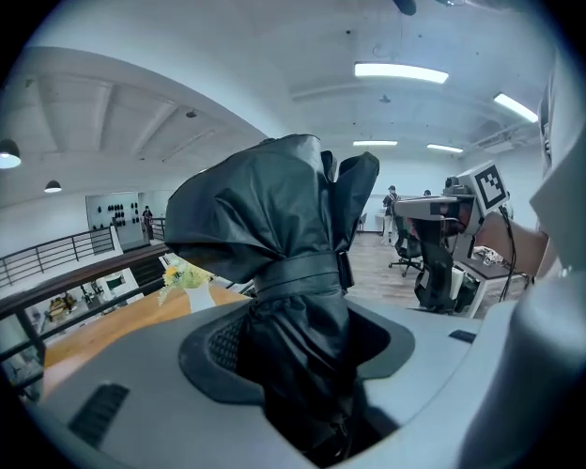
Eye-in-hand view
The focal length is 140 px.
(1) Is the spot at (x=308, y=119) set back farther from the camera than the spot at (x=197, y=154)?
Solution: no
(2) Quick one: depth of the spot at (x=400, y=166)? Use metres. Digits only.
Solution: 3.96
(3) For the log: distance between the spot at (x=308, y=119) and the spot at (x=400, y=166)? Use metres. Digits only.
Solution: 3.53
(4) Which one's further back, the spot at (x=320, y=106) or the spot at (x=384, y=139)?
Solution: spot at (x=384, y=139)
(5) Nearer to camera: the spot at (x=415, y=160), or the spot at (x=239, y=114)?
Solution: spot at (x=239, y=114)
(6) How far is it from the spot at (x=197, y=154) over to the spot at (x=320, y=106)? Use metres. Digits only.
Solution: 4.77
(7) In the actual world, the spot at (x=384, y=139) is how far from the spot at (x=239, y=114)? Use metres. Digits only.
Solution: 4.44
